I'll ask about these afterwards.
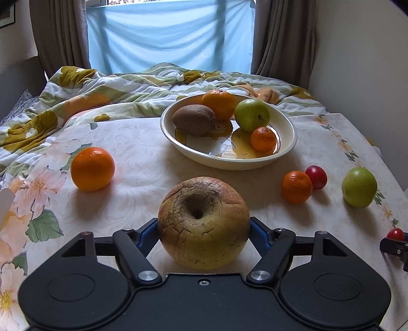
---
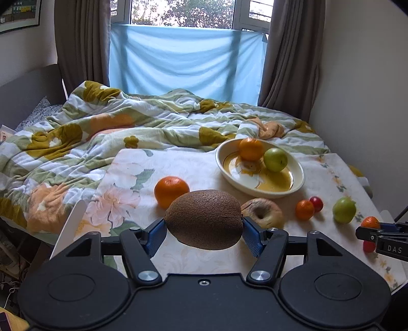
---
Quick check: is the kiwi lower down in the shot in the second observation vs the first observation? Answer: Yes.
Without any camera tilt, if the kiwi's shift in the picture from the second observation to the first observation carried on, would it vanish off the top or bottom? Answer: Top.
